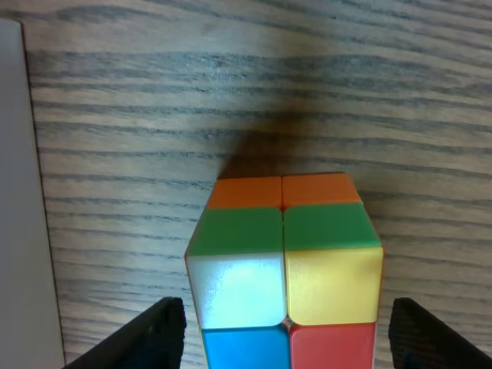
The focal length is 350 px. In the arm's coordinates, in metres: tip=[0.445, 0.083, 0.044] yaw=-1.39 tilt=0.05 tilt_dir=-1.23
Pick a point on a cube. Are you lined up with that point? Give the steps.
Cube: pixel (285, 279)
Where the gripper would land: (280, 318)
Gap right in the image ~ 0.001 m
Gap up in the image ~ 0.016 m
Image right, in the arm's axes = (cos(yaw), sin(yaw)) = (cos(-1.39), sin(-1.39)) = (0.180, -0.984)
Image up, in the arm's axes = (-sin(yaw), cos(yaw)) = (0.984, 0.180)
Move = gap right * image right + gap up * image up = 0.001 * (0.180, -0.984) + 0.016 * (0.984, 0.180) = (0.016, 0.002) m
Goal = tip + move = (0.445, 0.083) + (0.016, 0.002) = (0.461, 0.085) m
Length of the move = sqrt(0.016**2 + 0.002**2) = 0.016 m
Lined up (within 0.02 m)? 0.016 < 0.02, so yes
